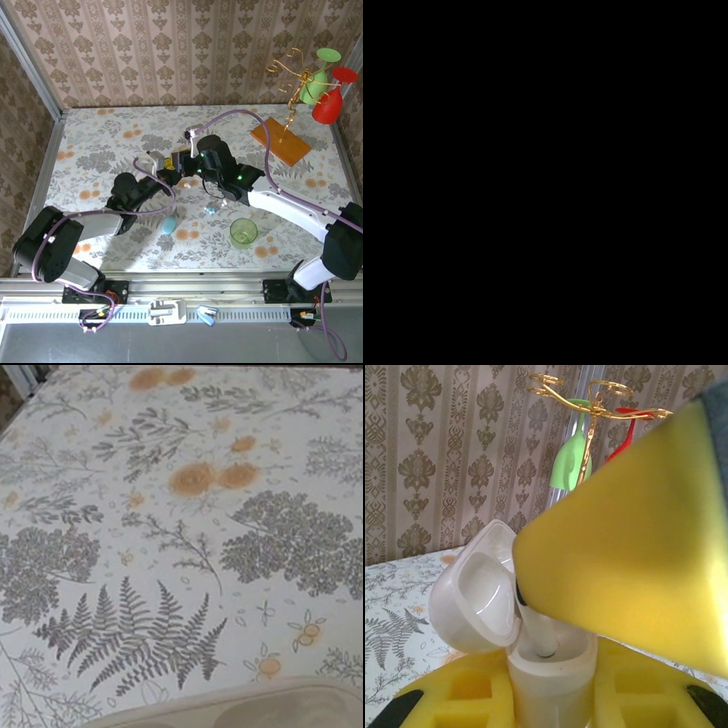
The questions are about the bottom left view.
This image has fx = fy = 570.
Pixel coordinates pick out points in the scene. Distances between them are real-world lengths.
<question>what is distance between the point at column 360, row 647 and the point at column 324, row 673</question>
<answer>2.8 centimeters</answer>
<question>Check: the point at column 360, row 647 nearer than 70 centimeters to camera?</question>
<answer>yes</answer>
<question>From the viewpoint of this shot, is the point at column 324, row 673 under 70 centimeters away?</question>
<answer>yes</answer>
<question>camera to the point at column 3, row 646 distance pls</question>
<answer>45.0 centimeters</answer>
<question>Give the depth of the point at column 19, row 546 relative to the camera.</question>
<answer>52.4 centimeters</answer>
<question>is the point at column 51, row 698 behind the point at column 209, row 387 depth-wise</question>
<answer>no</answer>
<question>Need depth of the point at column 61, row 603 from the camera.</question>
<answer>46.3 centimeters</answer>
